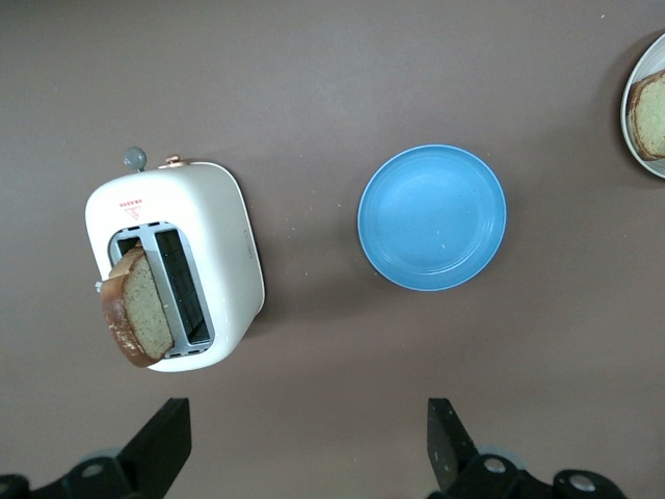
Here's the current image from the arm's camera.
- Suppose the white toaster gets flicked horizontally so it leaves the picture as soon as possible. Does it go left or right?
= left
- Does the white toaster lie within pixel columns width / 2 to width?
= no
